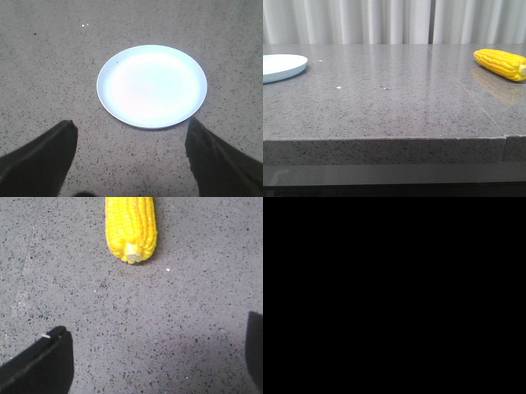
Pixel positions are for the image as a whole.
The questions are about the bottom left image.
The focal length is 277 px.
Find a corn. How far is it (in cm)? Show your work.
Pixel: (130, 202)
Edge pixels: (105, 202), (154, 202)
Size in the image = 154 - 105 = 49 px
Physical size ≈ 5.0 cm
Depth = focal length × physical size / size in the image = 277 × 5.0 / 49 = 28.3 cm
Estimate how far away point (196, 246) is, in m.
0.301
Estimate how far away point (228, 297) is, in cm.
27.5
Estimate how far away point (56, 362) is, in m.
0.099
